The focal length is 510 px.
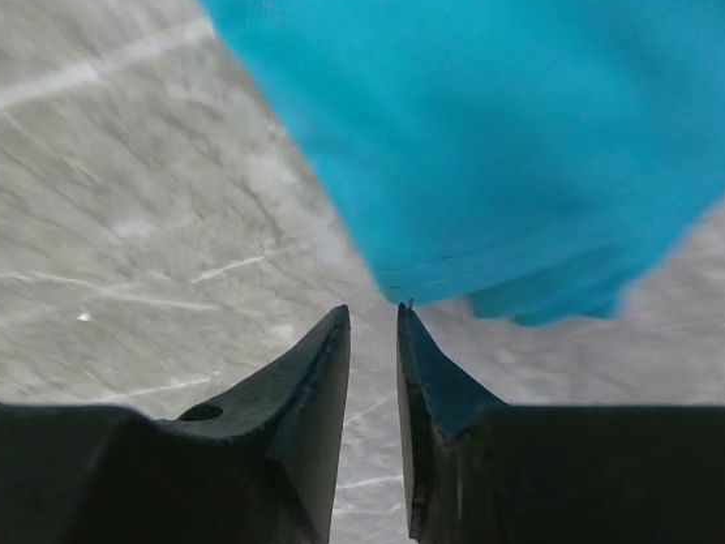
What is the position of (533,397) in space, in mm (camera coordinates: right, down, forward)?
(76, 55, 225)

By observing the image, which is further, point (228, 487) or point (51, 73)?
point (51, 73)

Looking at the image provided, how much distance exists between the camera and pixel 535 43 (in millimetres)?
135

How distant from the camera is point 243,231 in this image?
181mm

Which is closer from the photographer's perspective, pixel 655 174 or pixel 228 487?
pixel 228 487

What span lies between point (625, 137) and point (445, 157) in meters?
0.054

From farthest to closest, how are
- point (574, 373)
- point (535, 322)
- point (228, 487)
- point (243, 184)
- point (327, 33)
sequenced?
point (574, 373)
point (535, 322)
point (243, 184)
point (327, 33)
point (228, 487)

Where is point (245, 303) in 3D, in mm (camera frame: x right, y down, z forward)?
(-45, 12, 200)

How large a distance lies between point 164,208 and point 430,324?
0.350 feet

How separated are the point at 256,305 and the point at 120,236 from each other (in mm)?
54

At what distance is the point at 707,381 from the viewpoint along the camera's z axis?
21.6 centimetres

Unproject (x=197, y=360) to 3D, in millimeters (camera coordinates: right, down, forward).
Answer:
(-69, 37, 218)

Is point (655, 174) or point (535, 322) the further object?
point (535, 322)

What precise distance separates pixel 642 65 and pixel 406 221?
0.272 ft

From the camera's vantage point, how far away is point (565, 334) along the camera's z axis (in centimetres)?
20.4

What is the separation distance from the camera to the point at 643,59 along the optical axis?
134mm

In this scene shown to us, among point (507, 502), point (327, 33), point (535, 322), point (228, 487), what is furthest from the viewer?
point (535, 322)

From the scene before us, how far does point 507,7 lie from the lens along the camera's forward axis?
0.131 metres

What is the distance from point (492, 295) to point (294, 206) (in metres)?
0.077

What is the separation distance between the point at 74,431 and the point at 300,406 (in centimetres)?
5.8

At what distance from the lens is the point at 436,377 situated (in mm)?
94

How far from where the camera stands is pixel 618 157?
0.150 metres

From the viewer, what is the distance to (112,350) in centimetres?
21.6
